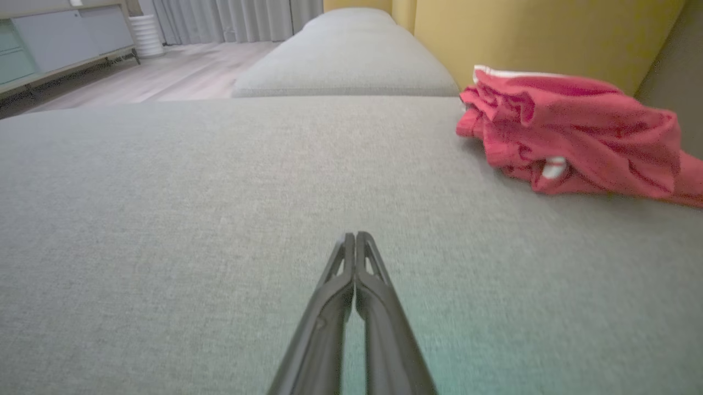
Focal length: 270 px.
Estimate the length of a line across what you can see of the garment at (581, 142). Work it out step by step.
Real span: about 9.0 cm
Endpoints: (576, 192), (589, 79)
Span in pixels = sqrt((589 - 576)^2 + (192 - 79)^2) = 114 px
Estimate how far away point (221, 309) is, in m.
0.154
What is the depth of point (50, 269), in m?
0.171
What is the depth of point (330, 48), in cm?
79.6
